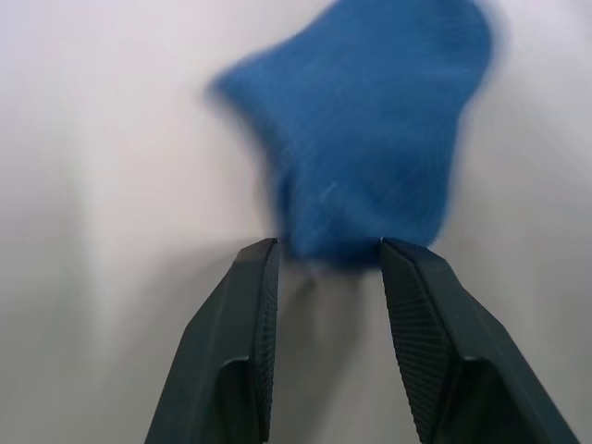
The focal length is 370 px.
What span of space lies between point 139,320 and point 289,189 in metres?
0.053

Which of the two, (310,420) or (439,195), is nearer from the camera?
(310,420)

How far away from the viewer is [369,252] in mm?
105

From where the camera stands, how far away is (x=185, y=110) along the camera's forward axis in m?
0.115

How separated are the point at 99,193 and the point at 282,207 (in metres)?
0.051

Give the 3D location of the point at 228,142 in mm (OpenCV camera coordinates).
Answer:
(-21, -24, 110)

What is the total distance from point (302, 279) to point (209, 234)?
0.096 feet

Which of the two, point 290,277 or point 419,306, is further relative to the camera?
point 290,277

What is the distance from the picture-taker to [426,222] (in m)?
0.112

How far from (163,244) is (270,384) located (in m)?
0.046

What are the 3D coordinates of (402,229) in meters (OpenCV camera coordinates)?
(0.031, 0.002, 0.109)

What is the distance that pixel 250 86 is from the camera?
117 mm

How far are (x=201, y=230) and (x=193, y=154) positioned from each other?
2.5 centimetres

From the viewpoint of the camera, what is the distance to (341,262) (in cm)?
10.4

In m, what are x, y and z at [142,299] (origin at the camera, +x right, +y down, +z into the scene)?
(-0.038, 0.019, 0.089)

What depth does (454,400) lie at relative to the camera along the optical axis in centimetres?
6.3

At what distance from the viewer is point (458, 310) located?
6.6cm

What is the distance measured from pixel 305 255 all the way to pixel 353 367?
3.2 cm

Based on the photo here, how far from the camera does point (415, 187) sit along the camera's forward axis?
0.115 m

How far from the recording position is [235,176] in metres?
0.107
